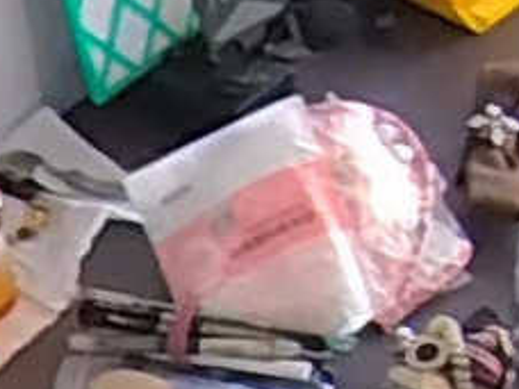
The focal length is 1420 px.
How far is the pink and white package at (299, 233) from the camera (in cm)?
82.9
